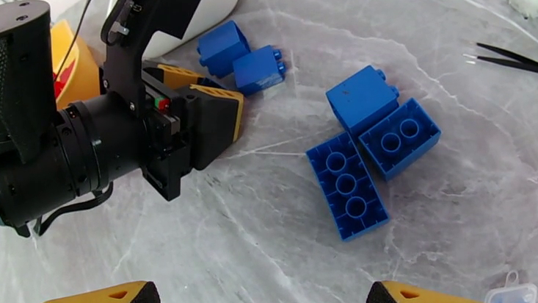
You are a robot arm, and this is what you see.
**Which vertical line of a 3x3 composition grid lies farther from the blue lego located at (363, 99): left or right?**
left

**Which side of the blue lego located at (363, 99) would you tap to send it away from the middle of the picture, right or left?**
left

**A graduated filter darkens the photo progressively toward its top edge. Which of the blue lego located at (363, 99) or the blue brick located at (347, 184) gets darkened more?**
the blue lego

